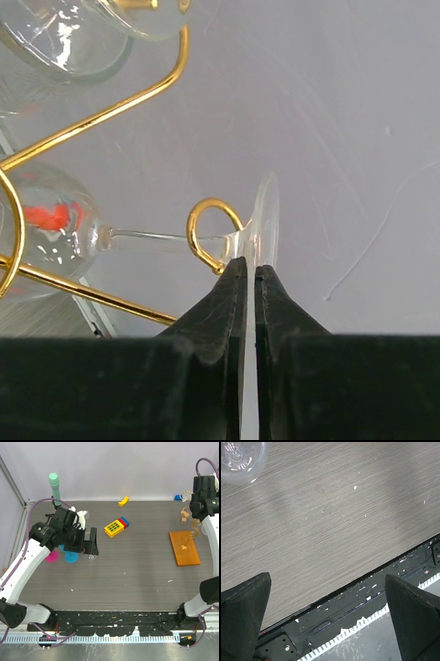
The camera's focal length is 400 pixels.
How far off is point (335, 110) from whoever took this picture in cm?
roughly 26.5 centimeters

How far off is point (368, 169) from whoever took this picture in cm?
roughly 27.3 centimeters

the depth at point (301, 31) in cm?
roughly 25.2 centimeters

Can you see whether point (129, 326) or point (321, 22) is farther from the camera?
point (129, 326)

